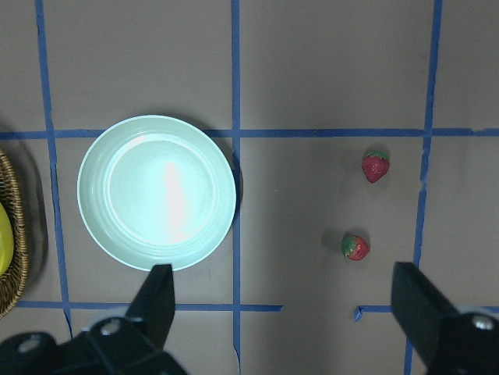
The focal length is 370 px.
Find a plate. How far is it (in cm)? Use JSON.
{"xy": [157, 189], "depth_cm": 46.9}
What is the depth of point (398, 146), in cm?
45.7
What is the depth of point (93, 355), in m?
0.091
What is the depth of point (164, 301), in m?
0.131
